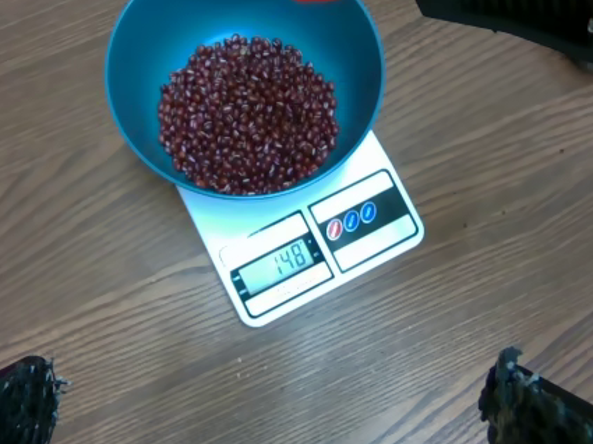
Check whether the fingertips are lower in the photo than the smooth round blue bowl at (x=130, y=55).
Yes.

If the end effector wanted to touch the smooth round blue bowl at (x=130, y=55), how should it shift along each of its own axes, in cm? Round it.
Estimate: 9cm to the left, 4cm up and 24cm forward.

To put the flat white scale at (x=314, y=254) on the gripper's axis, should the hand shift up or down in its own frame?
In gripper coordinates, the vertical direction toward the flat white scale at (x=314, y=254) is down.

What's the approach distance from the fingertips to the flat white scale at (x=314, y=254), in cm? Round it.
That'd be 22cm.

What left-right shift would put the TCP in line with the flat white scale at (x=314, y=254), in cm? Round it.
3cm to the right, more or less.

